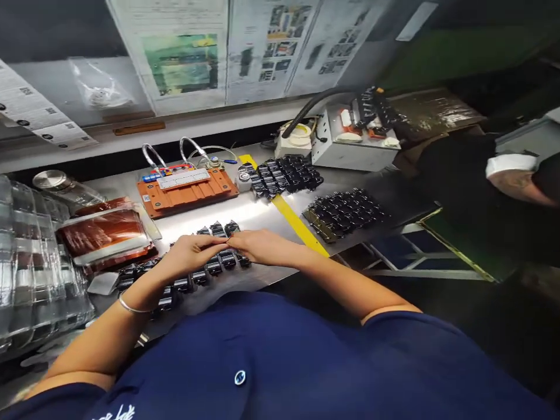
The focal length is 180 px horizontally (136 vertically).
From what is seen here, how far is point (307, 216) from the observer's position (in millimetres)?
727

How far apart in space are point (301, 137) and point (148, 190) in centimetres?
63.6

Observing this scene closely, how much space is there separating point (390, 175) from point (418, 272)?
61.2 cm

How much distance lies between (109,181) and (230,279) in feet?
2.167

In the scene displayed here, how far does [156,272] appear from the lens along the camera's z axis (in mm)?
242

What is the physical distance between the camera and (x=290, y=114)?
74.4 cm

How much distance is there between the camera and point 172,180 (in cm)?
54.2

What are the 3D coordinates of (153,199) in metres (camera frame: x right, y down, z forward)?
(-0.406, -0.045, 0.522)

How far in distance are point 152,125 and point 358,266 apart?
5.234 feet

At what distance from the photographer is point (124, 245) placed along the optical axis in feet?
1.500

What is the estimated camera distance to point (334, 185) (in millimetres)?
851

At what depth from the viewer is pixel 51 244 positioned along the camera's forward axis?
362 millimetres

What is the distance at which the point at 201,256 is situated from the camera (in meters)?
0.271

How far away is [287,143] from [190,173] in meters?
0.406

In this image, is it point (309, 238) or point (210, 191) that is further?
point (309, 238)

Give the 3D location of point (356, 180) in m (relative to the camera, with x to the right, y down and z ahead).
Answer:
(0.335, -0.179, 0.910)

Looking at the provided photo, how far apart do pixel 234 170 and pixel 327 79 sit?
512 millimetres

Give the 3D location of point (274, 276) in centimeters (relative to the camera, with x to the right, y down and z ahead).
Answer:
(-2.1, 28.4, 60.4)

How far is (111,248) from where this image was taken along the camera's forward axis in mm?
451
